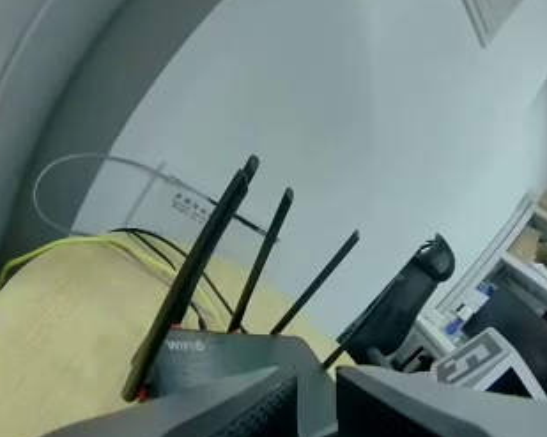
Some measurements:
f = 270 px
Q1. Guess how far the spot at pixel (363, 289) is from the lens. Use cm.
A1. 89.5 cm

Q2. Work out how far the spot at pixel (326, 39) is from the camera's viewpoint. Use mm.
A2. 484 mm

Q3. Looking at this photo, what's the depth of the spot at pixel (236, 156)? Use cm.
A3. 54.6 cm

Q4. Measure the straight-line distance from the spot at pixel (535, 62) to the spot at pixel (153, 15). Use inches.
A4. 50.2 in

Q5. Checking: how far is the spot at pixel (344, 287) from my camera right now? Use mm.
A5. 852 mm

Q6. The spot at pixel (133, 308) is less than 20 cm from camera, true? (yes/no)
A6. no

